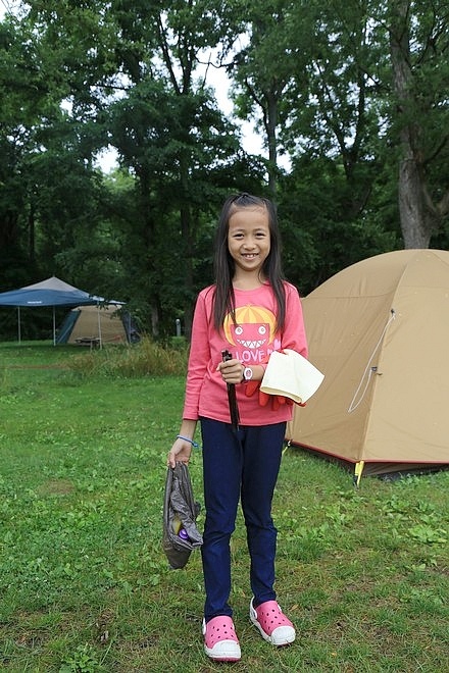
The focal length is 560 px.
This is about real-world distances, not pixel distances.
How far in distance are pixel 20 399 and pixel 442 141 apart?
8.43m

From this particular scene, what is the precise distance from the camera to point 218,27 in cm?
1537

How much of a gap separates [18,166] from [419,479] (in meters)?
24.3

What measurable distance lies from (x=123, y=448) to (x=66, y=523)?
6.38ft

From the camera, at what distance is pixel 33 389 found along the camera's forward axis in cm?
938

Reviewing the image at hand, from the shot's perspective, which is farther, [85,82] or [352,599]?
[85,82]

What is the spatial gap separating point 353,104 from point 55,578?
711 inches

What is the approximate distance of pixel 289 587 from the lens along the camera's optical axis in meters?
2.73

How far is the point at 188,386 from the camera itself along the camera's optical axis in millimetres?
2188

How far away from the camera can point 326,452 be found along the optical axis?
479 cm

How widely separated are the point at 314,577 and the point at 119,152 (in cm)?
1270

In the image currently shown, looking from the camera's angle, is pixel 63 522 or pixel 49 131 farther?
pixel 49 131

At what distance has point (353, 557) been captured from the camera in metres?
3.06

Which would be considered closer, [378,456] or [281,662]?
[281,662]

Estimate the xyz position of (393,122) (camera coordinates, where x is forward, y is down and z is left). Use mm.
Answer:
(10219, -3917, -3094)

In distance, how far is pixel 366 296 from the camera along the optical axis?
5.13 meters

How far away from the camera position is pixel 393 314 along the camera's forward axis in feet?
15.3

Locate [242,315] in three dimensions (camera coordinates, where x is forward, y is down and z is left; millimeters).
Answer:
(2139, -80, -68)

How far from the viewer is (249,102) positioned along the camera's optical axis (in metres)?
20.0

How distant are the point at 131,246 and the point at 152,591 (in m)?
13.3

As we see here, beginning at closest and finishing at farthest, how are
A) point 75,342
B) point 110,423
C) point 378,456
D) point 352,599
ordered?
point 352,599
point 378,456
point 110,423
point 75,342

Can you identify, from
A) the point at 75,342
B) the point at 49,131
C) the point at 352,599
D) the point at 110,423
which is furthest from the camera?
the point at 75,342

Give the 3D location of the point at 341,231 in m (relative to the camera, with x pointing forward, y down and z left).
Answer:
(18.22, -3.42, -3.82)
